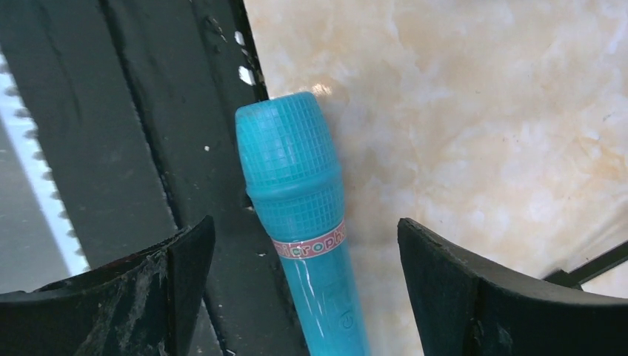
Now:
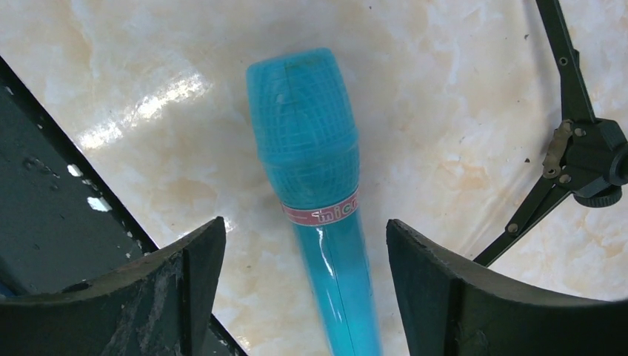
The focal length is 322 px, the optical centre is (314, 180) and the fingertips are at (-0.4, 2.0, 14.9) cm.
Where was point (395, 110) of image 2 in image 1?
[543, 65]
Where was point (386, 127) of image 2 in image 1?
[530, 81]
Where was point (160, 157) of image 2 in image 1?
[312, 47]
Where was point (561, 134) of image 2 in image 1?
out of view
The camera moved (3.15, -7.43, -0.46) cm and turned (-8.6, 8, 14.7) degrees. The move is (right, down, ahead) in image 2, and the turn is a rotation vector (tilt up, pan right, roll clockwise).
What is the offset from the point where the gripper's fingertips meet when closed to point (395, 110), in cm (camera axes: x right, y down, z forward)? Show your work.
Match in image 1: (543, 65)
Lens distortion: small
Corrected for the turn = (543, 65) rotated by (8.6, -8, -14.7) degrees = (455, -31)
Parallax in y = -31 - 110 = -141 px
Pixels from centre = -31 - 180 = -211 px
Depth = (focal length * move down - pixels from centre * move ahead) / parallax = (322 * (-7.43) - (-211) * (-0.46)) / (-141) = (-2392.46 - 97.06) / (-141) = -2489.52 / (-141) = 17.7 cm
Right of the camera = (x - centre x) * depth / focal length = (395 - 314) * 17.7 / 322 = 4.5 cm
Down from the camera = (y - centre y) * depth / focal length = (110 - 180) * 17.7 / 322 = -3.8 cm
From the fingertips = (right, down, depth) - fingertips = (4.5, -3.8, 17.7) - (-0.4, 2.0, 14.9) = (4.9, -5.8, 2.8) cm
Between the fingers? no
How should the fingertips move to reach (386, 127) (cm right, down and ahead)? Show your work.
Match in image 1: (530, 81)
Lens distortion: small
Corrected for the turn = (530, 81) rotated by (8.6, -8, -14.7) degrees = (446, -12)
Parallax in y = -12 - 127 = -139 px
Pixels from centre = -12 - 180 = -192 px
Depth = (focal length * move down - pixels from centre * move ahead) / parallax = (322 * (-7.43) - (-192) * (-0.46)) / (-139) = (-2392.46 - 88.32) / (-139) = -2480.78 / (-139) = 17.8 cm
Right of the camera = (x - centre x) * depth / focal length = (386 - 314) * 17.8 / 322 = 4.0 cm
Down from the camera = (y - centre y) * depth / focal length = (127 - 180) * 17.8 / 322 = -2.9 cm
From the fingertips = (right, down, depth) - fingertips = (4.0, -2.9, 17.8) - (-0.4, 2.0, 14.9) = (4.4, -4.9, 2.9) cm
Between the fingers? no
